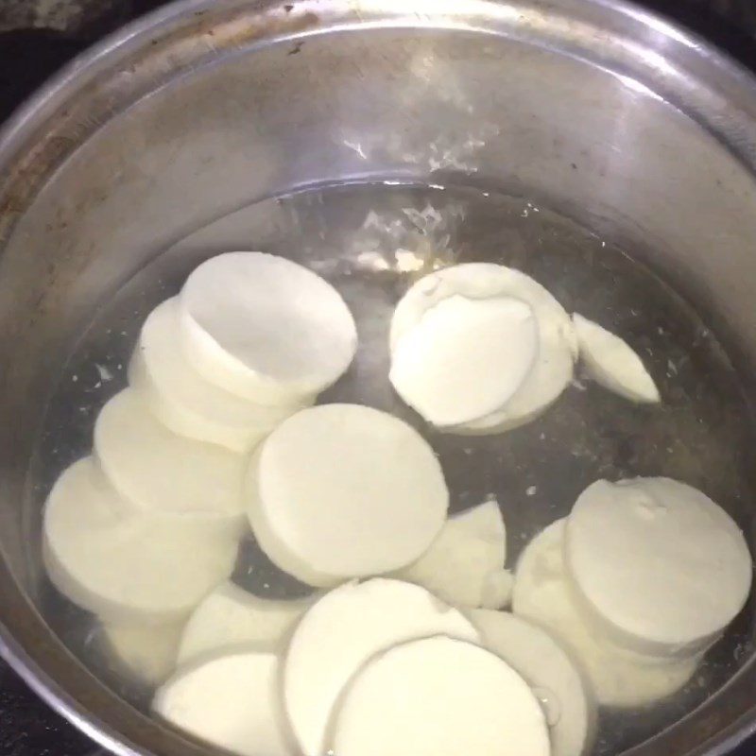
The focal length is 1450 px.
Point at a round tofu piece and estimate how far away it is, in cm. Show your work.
Position in the image: (344, 493)
Edge pixels: (248, 499), (446, 488)
Size in pixels = sqrt((446 - 248)**2 + (499 - 488)**2) = 198 px
Actual size ~ 5.4 cm
Depth = focal length * actual size / size in pixels = 1450 * 5.4 / 198 = 39.5 cm
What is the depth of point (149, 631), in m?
0.383
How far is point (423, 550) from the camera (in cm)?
39.1
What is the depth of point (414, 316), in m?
0.437
